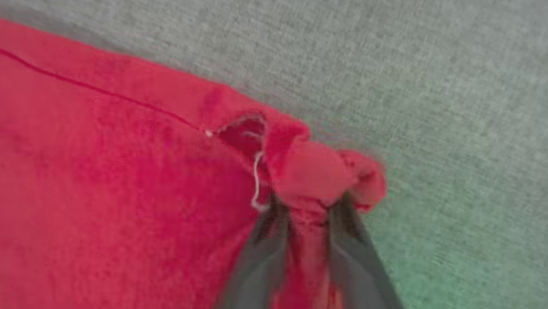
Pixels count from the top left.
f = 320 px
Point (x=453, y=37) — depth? 9.5 cm
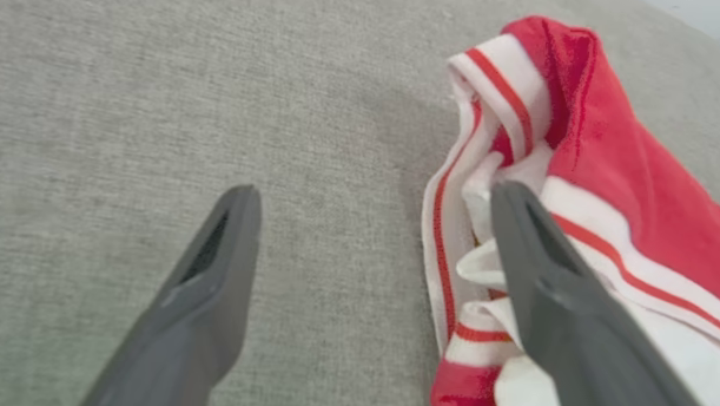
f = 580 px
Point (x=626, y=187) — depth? 16.9 cm
